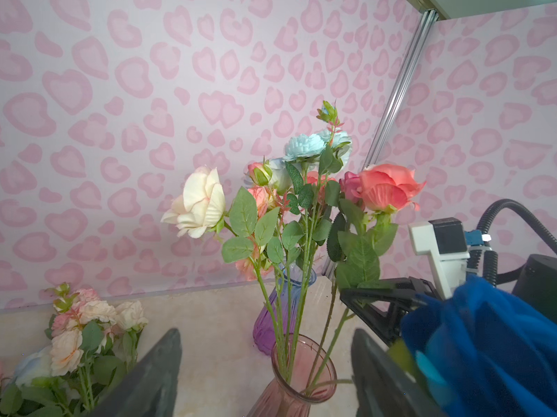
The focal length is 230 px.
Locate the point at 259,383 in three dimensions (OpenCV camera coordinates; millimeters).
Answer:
(-45, 363, 518)

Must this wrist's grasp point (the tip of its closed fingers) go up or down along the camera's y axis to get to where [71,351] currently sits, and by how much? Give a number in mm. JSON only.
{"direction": "down", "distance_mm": 178}

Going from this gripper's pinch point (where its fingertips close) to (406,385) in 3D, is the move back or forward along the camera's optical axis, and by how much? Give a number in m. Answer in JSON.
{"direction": "back", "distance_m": 0.027}

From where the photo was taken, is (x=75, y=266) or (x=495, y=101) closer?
(x=75, y=266)

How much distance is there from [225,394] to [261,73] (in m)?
0.705

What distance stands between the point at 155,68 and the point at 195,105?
10.3cm

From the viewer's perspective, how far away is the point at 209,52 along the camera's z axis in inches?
20.85

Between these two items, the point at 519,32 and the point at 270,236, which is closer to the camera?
the point at 270,236

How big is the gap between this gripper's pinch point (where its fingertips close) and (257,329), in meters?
0.561

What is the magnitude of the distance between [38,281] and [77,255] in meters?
0.092

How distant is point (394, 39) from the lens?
0.778 m

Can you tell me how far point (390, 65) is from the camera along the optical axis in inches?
31.97

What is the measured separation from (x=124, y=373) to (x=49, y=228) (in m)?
0.333

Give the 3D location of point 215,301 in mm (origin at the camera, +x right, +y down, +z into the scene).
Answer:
(-191, 260, 692)

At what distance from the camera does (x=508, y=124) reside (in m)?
0.645

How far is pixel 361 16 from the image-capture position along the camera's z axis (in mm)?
694

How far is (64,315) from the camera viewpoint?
42.3 centimetres

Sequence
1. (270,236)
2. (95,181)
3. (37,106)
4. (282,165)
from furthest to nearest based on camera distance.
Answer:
1. (95,181)
2. (37,106)
3. (282,165)
4. (270,236)

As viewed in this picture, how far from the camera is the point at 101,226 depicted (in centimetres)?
53.4

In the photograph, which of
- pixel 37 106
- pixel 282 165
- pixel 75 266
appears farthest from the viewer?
pixel 75 266

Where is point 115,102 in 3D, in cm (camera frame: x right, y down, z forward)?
(-34.3, -20.8, 46.7)

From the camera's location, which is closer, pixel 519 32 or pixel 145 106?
pixel 145 106

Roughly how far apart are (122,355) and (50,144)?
0.422m

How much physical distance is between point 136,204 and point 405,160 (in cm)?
85.2

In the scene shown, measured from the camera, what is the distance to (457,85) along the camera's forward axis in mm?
731

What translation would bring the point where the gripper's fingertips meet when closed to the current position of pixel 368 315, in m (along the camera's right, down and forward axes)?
(0.115, 0.070, 0.197)

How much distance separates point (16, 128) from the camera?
40.1 cm
